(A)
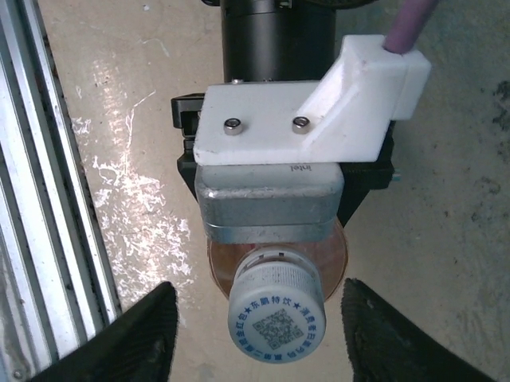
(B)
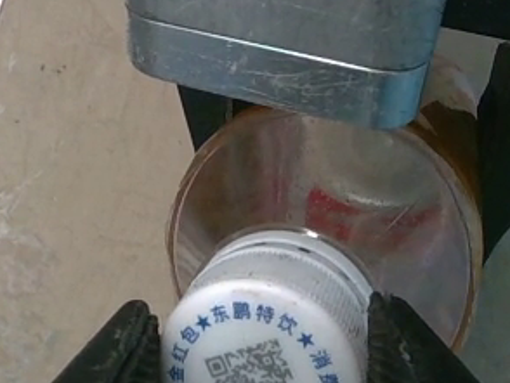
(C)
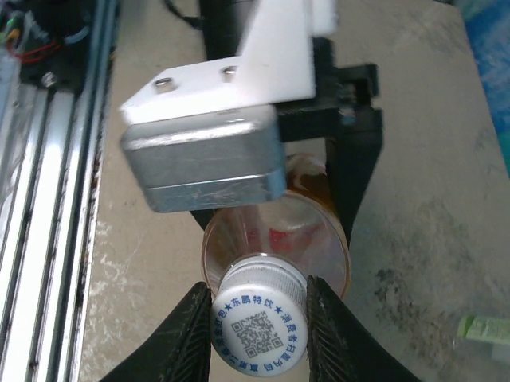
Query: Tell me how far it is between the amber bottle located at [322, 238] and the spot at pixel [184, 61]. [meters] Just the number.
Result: 0.421
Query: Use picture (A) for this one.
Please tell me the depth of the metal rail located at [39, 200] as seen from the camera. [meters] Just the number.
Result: 0.281
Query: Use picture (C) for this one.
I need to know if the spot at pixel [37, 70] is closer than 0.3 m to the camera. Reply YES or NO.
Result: NO
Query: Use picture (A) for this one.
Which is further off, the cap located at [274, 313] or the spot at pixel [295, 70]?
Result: spot at pixel [295, 70]
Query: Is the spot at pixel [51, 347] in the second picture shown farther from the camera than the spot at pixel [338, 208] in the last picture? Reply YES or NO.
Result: YES
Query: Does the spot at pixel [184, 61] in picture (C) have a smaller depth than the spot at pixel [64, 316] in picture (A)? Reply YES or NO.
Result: NO
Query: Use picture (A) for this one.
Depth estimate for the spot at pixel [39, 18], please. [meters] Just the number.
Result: 0.275
